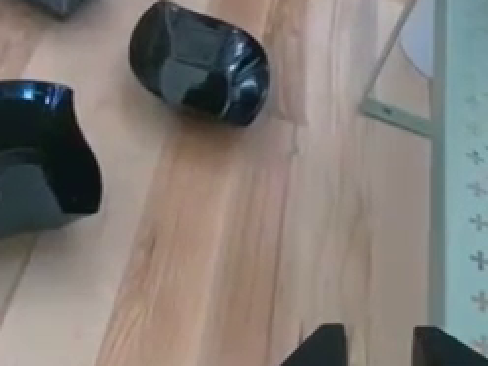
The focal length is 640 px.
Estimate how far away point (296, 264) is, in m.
0.35
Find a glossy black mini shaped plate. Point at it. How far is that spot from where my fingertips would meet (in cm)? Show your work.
Where the fingertips would meet: at (381, 351), depth ≈ 10.9 cm
Glossy black mini shaped plate: at (197, 60), depth ≈ 38.9 cm
Forward = object depth - fingertip depth = 38.9 - 10.9 = 28.0 cm
Right of the fingertips ≈ -8.5 cm
Down from the fingertips ≈ -13.0 cm
Distance = √(forward² + right² + down²) = √(28.0² + (-8.5)² + (-13.0)²) = 32.0 cm
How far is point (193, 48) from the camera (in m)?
0.39
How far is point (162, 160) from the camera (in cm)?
36.7
